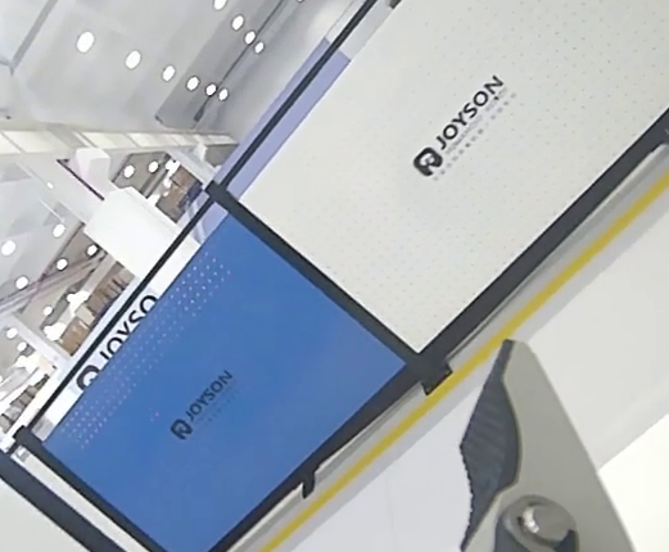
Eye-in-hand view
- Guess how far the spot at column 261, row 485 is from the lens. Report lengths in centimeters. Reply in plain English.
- Somewhere near 260 cm.
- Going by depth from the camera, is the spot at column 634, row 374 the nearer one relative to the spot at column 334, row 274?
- yep
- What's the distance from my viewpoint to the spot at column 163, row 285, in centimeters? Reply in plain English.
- Roughly 238 cm.
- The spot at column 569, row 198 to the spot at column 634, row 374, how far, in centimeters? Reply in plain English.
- They're about 93 cm apart.
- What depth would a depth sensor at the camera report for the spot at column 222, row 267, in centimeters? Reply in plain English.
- I'd say 238 cm.
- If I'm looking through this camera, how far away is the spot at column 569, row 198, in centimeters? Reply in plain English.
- It's about 242 cm away.
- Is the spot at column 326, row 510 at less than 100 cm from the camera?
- nope
